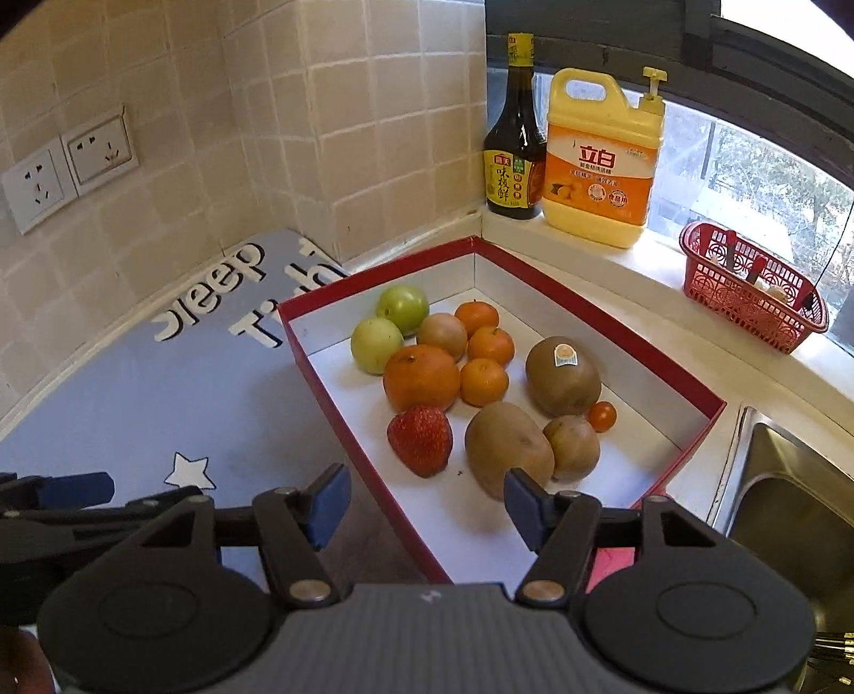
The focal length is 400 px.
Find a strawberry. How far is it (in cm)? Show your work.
Pixel: (419, 434)
Endpoints: (408, 410), (439, 472)
Span in the image = sqrt((439 - 408)**2 + (472 - 410)**2) = 69 px
Physical span ~ 4.7 cm
Distance = focal length * physical span / span in the image = 400 * 4.7 / 69 = 27.2 cm
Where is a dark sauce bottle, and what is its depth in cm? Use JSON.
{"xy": [514, 146], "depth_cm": 44.7}
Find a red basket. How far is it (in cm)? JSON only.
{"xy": [704, 288], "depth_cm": 35.9}
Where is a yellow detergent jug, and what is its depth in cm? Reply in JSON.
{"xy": [603, 148], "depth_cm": 37.8}
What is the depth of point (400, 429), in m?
0.27
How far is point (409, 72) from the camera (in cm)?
34.3
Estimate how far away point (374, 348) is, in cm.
32.9
